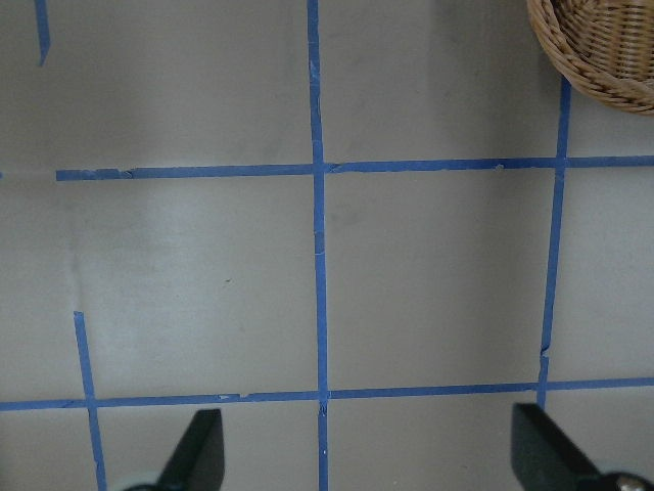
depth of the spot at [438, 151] 0.456m
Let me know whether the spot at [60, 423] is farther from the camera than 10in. yes
